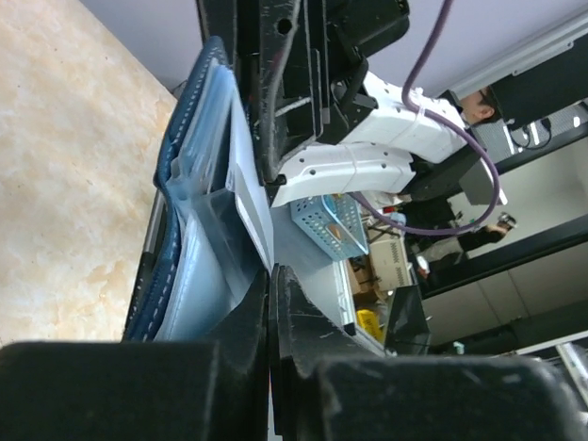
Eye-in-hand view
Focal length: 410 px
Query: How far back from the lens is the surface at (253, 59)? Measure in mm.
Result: Approximately 198 millimeters.
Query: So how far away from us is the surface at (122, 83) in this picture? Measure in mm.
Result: About 561 millimeters from the camera.
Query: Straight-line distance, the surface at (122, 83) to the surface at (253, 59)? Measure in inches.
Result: I'd say 17.3 inches.
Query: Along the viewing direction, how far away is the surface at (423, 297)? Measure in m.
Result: I'd estimate 4.210 meters.
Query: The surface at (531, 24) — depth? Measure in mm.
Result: Estimated at 696 millimeters.
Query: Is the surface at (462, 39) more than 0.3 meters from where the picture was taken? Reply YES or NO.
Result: YES
